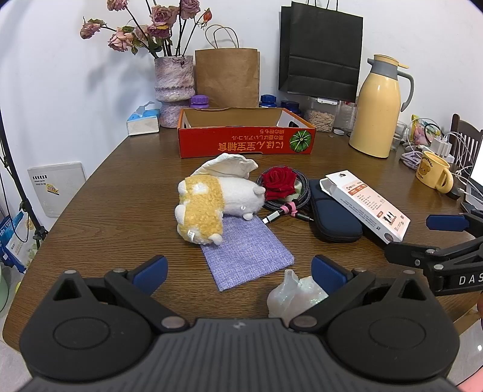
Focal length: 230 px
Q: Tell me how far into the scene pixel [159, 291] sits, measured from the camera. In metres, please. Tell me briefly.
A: About 0.220 metres.
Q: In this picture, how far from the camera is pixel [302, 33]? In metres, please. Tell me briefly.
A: The depth is 0.529 metres.
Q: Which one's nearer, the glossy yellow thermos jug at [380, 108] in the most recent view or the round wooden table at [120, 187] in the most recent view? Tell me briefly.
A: Closer: the round wooden table
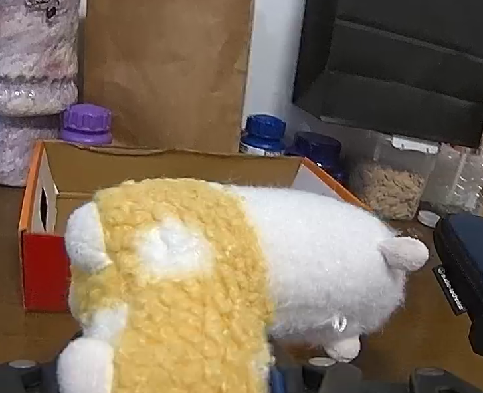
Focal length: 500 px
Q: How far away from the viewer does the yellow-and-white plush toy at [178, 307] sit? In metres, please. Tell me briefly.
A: That's 0.113 metres.
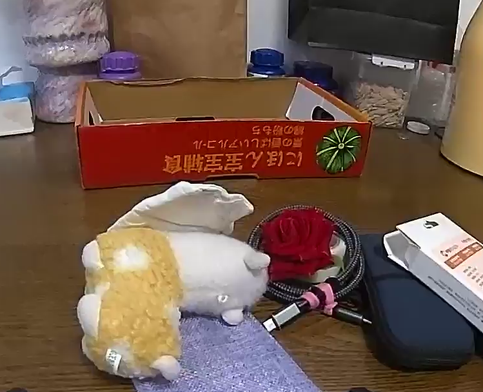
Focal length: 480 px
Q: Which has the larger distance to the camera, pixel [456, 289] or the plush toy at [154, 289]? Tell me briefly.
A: Pixel [456, 289] is deeper.
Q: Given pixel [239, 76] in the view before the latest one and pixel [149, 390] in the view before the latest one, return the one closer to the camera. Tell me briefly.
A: Pixel [149, 390] in the view before the latest one, it seems.
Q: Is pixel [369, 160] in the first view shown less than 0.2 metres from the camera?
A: no
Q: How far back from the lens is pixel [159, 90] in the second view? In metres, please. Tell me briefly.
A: Roughly 0.581 metres.
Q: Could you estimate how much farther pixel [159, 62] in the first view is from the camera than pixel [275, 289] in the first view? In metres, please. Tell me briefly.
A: Estimated 0.371 metres.
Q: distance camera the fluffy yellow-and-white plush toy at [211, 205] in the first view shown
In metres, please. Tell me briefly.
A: I'd say 0.265 metres.
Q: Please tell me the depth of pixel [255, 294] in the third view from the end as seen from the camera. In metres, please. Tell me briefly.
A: It's about 0.224 metres away.
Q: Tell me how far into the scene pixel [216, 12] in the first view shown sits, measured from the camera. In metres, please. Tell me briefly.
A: 0.550 metres or so.
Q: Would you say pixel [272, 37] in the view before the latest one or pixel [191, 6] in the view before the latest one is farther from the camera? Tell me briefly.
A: That's pixel [272, 37] in the view before the latest one.
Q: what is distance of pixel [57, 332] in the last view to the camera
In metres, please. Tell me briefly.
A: Its depth is about 0.292 metres.
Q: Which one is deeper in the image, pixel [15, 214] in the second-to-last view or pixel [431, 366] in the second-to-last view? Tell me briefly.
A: I think pixel [15, 214] in the second-to-last view.
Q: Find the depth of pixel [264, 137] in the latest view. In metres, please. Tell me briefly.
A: Roughly 0.508 metres from the viewpoint.
